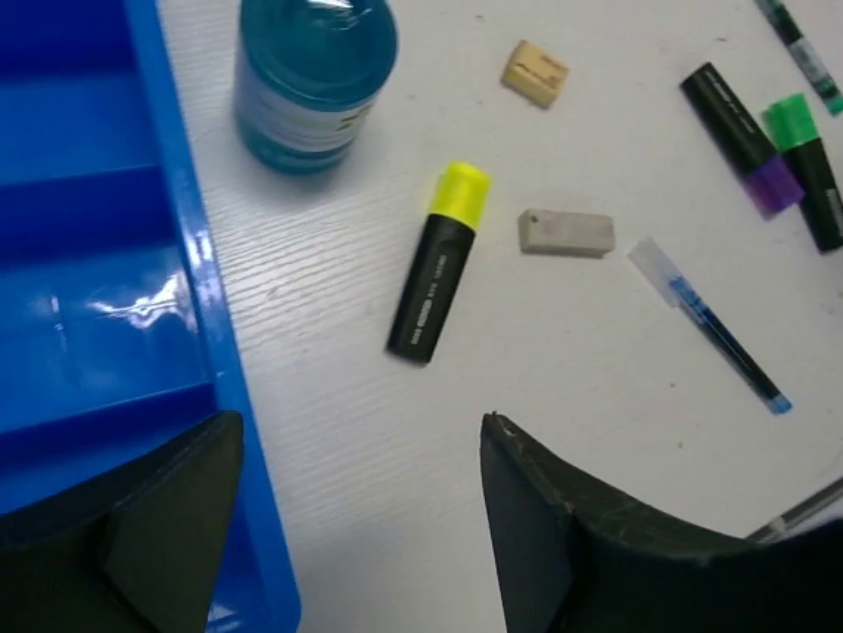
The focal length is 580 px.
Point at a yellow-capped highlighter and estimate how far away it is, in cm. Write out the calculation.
Pixel: (457, 207)
Edge pixels: (408, 358), (471, 165)
Size in the image = √((471 - 408)² + (358 - 165)²) = 203 px
Actual size ≈ 10.6 cm
Distance from the camera = focal length · actual size / size in the image = 580 · 10.6 / 203 = 30.3 cm
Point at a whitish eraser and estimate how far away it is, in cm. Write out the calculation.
Pixel: (546, 232)
Edge pixels: (565, 254), (567, 212)
Size in the image = √((567 - 565)² + (254 - 212)²) = 42 px
Actual size ≈ 2.3 cm
Distance from the camera = focal length · actual size / size in the image = 580 · 2.3 / 42 = 31.8 cm
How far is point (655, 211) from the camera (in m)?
0.350
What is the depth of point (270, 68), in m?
0.219
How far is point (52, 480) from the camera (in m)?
0.242
